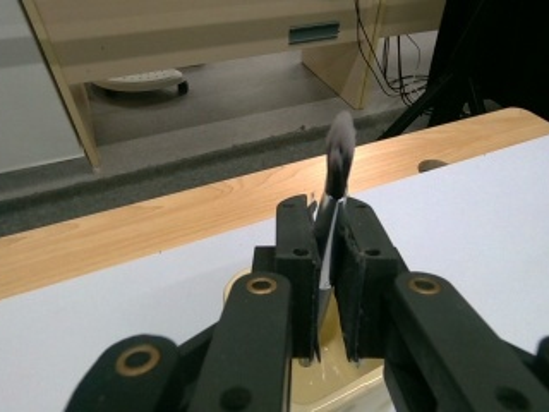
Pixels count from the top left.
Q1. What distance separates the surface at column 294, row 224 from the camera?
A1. 9.5 cm

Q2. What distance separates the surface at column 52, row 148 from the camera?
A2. 128.5 cm

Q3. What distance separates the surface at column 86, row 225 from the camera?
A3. 39.3 cm

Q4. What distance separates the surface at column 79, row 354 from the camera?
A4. 27.6 cm

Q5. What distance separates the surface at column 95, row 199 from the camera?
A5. 128.0 cm

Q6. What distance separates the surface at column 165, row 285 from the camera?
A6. 31.8 cm

